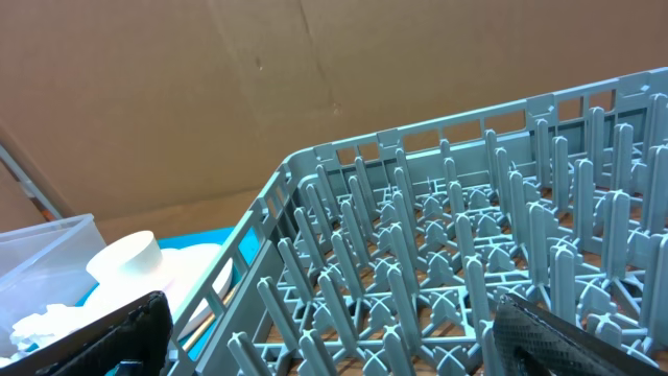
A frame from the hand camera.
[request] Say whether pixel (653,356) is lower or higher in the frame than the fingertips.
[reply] In the frame, pixel (653,356) appears lower than the fingertips.
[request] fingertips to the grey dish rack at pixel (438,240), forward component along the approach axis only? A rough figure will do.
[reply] Close to 9 inches.
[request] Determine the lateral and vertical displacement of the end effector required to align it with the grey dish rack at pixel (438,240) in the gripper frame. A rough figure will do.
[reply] It's 4 inches to the right and 5 inches down in the gripper's frame.
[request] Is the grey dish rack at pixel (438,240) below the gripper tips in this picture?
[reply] No.
